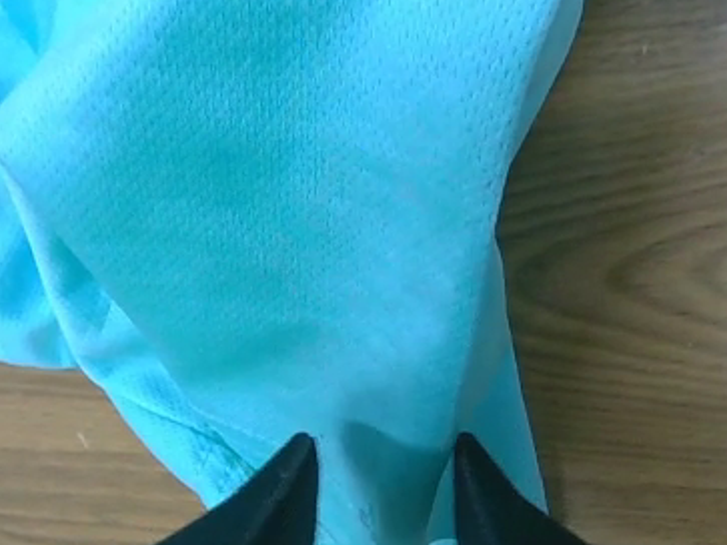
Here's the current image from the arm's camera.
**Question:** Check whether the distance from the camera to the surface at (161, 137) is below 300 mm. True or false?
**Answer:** True

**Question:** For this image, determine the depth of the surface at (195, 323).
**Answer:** 147 mm

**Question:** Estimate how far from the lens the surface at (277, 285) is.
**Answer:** 138 mm

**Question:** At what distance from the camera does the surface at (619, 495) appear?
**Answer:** 159 mm

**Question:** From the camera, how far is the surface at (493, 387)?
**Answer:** 154 mm

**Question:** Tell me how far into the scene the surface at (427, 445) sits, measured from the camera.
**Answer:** 143 mm

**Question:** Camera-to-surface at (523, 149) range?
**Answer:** 156 mm

